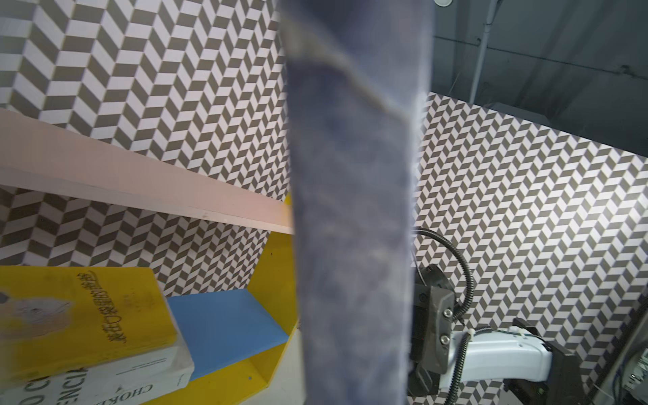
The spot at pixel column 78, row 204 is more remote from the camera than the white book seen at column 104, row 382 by 11.9 centimeters.
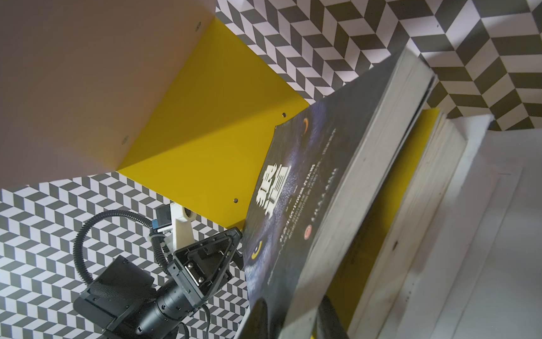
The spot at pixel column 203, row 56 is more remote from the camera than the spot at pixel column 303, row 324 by 19.8 centimeters.
